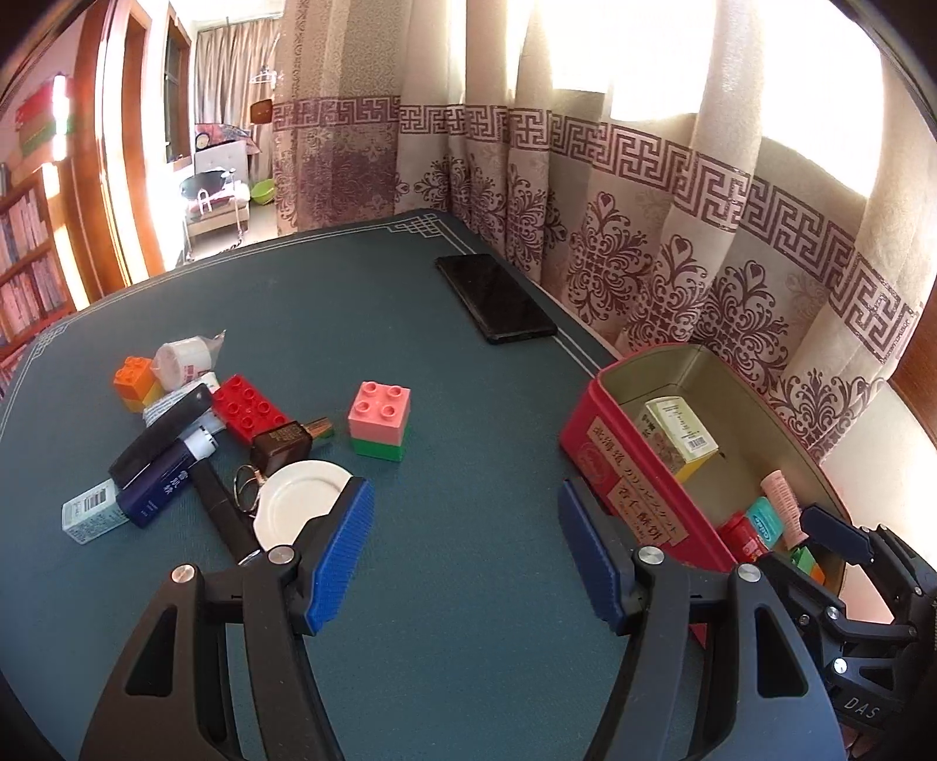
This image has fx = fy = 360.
- Which one is farther, camera-wise: the pink-on-green brick or the green table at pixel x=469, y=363?
- The green table
- Does the pink-on-green brick measure wider than 0.75 in across?
- Yes
- Along the viewing direction, how far away is the black phone?
- Approximately 14.4 in
